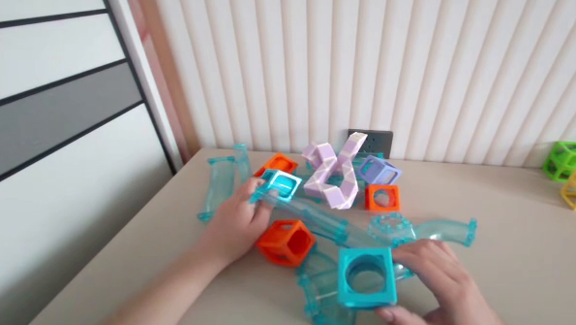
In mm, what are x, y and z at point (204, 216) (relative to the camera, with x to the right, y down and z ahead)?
(-117, 95, 533)

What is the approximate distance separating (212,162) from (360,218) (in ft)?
0.99

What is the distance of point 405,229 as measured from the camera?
1.484 feet

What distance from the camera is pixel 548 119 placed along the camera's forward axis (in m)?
0.46

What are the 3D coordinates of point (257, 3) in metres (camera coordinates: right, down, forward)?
(-0.054, -0.308, 0.401)

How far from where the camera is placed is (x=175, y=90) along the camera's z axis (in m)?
0.60

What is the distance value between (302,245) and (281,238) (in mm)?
31

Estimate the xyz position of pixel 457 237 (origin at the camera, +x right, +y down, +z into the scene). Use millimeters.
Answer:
(248, 144, 464)

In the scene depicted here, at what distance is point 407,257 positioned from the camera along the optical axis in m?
0.32

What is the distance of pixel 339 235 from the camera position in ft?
1.46

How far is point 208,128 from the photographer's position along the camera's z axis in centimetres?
67.7

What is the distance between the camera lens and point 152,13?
1.517 ft

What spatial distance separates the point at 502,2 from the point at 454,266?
434 mm

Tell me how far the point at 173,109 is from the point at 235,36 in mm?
261

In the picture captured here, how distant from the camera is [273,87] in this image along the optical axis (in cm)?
53.8

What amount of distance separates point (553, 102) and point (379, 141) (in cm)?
32.4

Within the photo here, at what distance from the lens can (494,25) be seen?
1.121 ft
